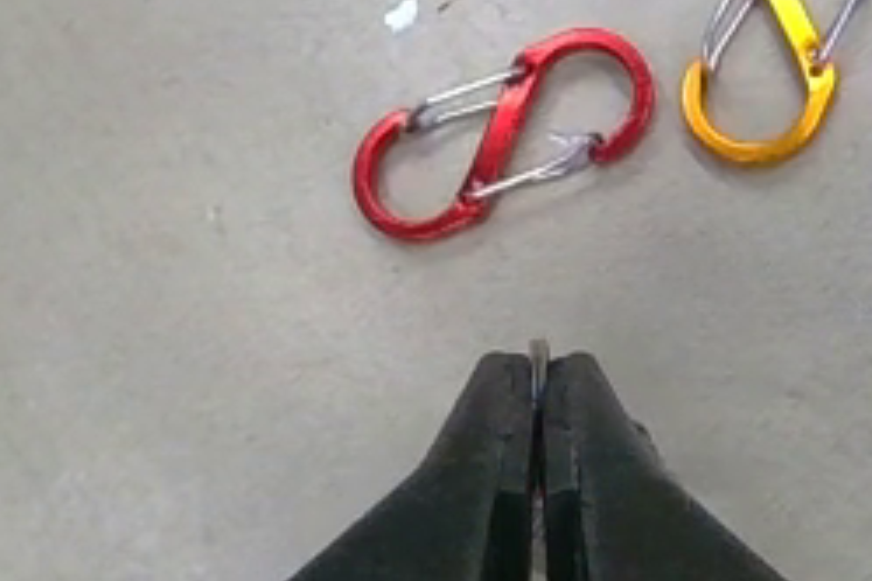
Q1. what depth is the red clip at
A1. 220 mm

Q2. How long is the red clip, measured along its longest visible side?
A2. 51 mm

